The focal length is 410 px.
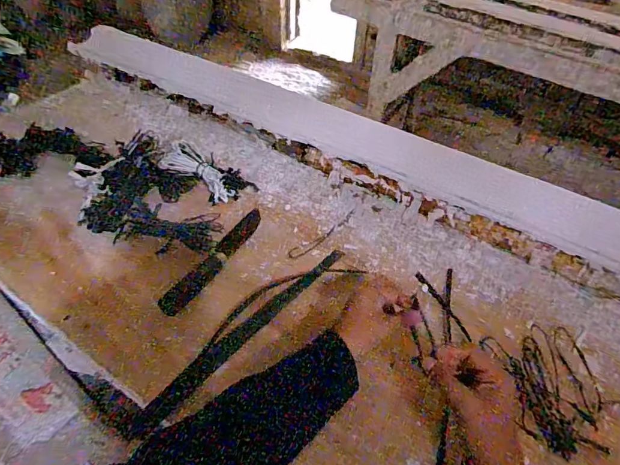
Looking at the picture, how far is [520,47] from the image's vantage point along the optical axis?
4.043 feet

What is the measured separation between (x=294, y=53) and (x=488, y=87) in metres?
1.622

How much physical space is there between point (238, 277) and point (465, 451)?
1.082ft

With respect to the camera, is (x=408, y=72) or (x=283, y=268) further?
(x=408, y=72)

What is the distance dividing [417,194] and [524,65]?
0.913 meters

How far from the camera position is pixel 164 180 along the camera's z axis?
638 mm

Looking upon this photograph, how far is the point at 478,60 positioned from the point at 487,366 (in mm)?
1163

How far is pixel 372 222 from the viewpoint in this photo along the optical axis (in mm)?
637

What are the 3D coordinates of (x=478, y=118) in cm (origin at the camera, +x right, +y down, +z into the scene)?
(59.8, -40.7, 143.9)

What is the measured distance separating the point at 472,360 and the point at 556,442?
0.365ft

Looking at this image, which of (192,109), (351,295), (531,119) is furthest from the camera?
(531,119)

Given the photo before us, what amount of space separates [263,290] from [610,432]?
16.60 inches

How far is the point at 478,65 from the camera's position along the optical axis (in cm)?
133.6

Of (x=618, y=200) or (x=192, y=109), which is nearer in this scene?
(x=192, y=109)

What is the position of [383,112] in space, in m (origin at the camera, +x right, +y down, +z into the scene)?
(0.289, -0.474, 1.596)

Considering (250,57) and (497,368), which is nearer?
(497,368)

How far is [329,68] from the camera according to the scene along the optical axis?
255.1cm

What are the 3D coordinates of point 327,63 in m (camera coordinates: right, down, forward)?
(0.107, -1.070, 2.567)

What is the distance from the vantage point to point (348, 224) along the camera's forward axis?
2.071 ft

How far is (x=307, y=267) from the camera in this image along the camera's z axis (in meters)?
0.574

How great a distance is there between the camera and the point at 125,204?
23.73 inches

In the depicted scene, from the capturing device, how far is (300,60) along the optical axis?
267.1 cm

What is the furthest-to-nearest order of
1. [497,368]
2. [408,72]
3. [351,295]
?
[408,72], [351,295], [497,368]
